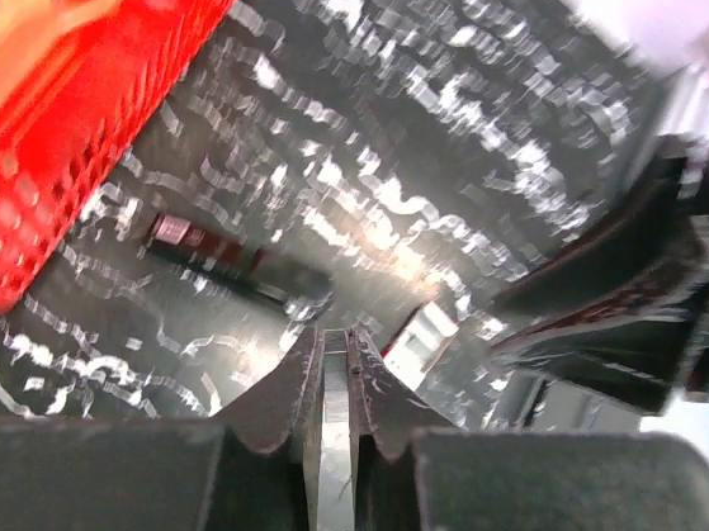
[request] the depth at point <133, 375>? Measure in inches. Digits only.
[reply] 14.0
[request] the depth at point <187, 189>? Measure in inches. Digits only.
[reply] 15.8
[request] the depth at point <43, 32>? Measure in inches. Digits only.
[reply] 6.8
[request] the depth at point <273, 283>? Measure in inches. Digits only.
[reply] 13.7
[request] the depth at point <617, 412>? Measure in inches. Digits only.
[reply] 20.2
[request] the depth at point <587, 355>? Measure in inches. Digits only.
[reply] 9.1
